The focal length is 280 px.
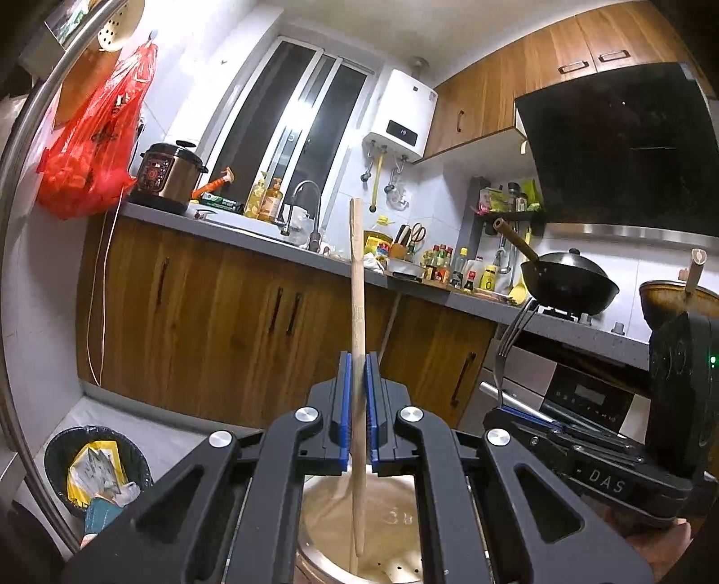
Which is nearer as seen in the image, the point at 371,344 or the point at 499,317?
the point at 499,317

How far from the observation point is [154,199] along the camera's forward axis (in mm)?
760

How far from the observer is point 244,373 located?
0.889 metres

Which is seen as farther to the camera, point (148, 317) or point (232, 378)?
point (232, 378)

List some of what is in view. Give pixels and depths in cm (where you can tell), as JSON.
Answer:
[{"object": "bin", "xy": [94, 467]}, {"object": "red bag", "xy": [90, 148]}, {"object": "fork", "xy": [512, 332]}, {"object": "cream utensil holder", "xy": [396, 526], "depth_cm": 11.2}, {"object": "crowded counter", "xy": [252, 234]}, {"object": "wooden chopstick", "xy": [357, 287], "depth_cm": 13.7}]

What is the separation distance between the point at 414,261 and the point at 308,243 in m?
0.560

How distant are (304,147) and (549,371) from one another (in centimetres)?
166.0

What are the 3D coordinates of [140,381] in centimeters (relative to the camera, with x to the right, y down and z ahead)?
(-78.3, 31.2, 74.2)

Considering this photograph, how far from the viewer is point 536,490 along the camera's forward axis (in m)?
0.046

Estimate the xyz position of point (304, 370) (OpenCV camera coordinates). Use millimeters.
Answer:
(-187, 275, 970)

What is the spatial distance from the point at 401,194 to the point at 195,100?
4.308ft

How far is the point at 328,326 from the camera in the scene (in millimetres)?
978

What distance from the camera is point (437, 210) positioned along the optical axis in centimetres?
142.9

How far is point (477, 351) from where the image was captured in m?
0.649

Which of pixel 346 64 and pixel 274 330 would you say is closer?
pixel 274 330

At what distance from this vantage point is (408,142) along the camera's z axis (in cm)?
140.0

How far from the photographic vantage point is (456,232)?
1.483 m

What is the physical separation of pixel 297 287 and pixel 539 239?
42.58 inches
